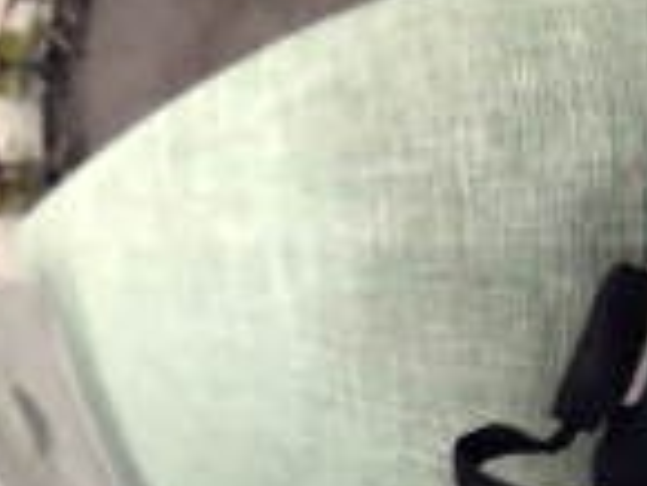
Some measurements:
The estimated depth of pixel <372, 185> from the camera is 9.7 centimeters.
Taking depth into account, pixel <372, 185> and pixel <220, 24> are 127.4 centimeters apart.
Pixel <220, 24> appears at a camera distance of 104.8 centimeters.
